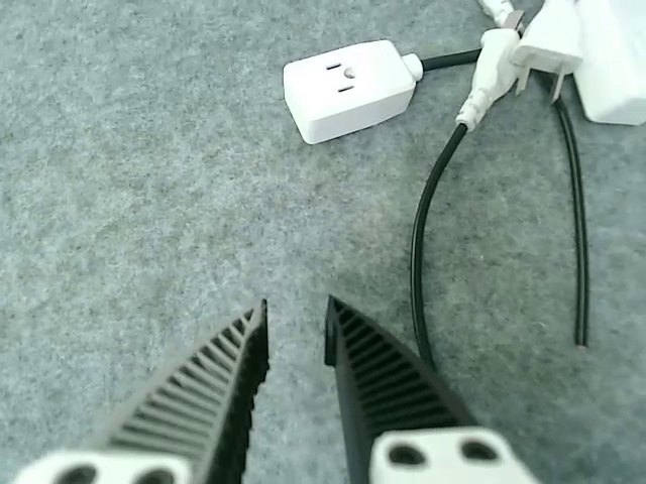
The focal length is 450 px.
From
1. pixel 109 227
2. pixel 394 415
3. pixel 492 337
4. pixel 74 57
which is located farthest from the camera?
pixel 74 57

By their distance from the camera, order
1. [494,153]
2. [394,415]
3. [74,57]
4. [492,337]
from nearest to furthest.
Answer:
[394,415] → [492,337] → [494,153] → [74,57]

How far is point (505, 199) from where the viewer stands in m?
0.178

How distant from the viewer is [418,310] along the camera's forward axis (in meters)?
0.168

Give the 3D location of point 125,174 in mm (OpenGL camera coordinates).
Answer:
(-92, 31, -215)

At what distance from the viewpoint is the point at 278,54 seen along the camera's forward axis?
0.221 meters

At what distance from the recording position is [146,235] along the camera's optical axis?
0.202m

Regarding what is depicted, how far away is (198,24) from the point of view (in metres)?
0.237

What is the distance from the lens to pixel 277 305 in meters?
0.181

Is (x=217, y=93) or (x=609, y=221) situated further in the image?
(x=217, y=93)

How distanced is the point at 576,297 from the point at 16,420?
0.736ft

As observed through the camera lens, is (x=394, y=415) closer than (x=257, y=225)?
Yes

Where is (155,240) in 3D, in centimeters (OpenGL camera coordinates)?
(-7.3, 0.0, -20.1)

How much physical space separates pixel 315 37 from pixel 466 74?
0.244 feet

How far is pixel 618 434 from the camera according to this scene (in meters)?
0.148

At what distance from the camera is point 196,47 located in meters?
0.232

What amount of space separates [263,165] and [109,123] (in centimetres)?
8.6

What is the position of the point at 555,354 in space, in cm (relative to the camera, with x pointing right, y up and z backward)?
(8.1, -3.9, -15.9)

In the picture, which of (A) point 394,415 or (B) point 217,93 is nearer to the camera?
(A) point 394,415

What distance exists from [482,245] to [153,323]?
13.5 centimetres

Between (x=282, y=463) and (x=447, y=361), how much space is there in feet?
0.227

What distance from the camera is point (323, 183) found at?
0.195 metres
